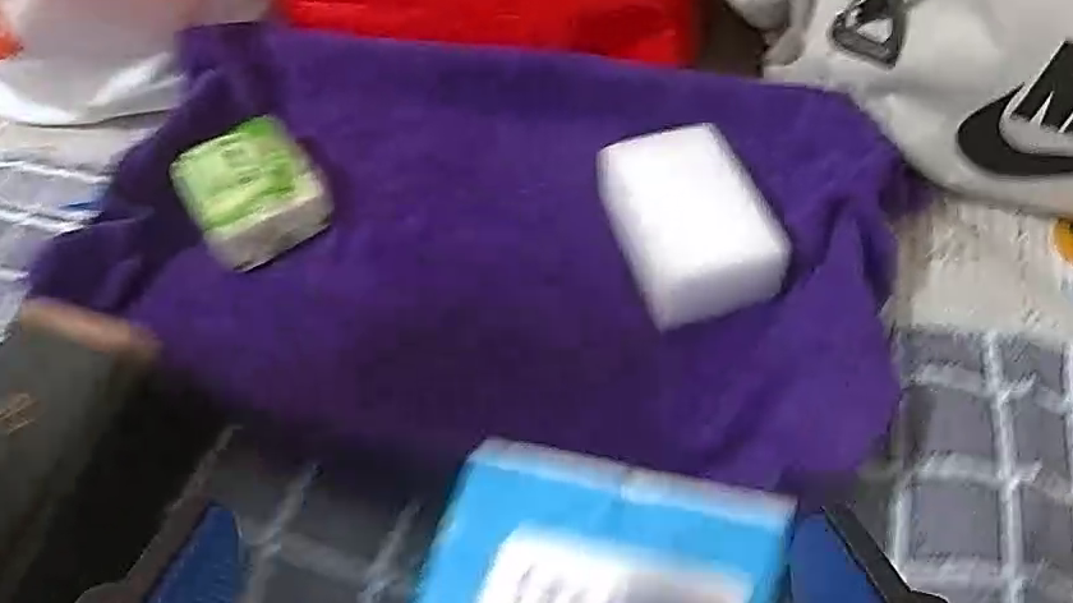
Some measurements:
In terms of the image's left and right, which way does the green tissue pack go to reach the white sponge block at <694, 224>?
a. right
b. left
a
Is the 0.03 metres opening of the gripper wide enough for the green tissue pack?
a. Yes
b. No
b
In relation to the purple towel at <500, 323>, is the white sponge block at <694, 224> right or left in the image?
a. left
b. right
b
Would a finger opening of 0.1 metres be too small for the white sponge block at <694, 224>?
a. No
b. Yes
a
Toward the white sponge block at <694, 224>, does the purple towel at <500, 323> need to move up or down in the image?
a. down
b. up
b
In the image, does the green tissue pack appear up or down from the purple towel at <500, 323>?
a. up
b. down
a
